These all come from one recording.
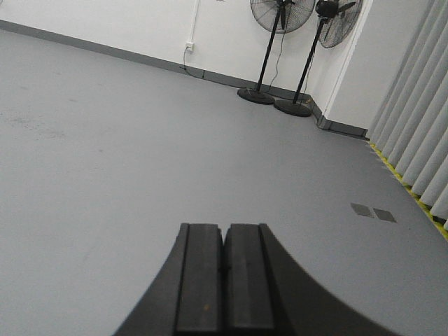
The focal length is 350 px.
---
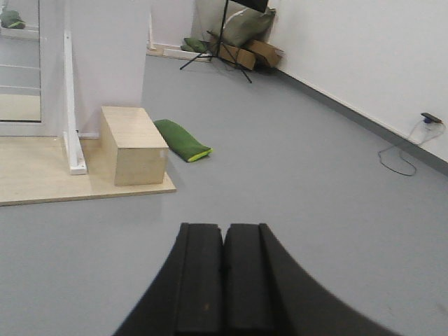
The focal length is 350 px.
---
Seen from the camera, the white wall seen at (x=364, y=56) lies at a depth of 3.31 meters.
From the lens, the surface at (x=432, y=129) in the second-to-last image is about 2.13 meters away.
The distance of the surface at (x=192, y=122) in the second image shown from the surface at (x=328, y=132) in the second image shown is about 1.23 meters.
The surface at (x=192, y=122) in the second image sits 2.57 meters from the camera.
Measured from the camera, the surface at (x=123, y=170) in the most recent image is 1.59 meters away.
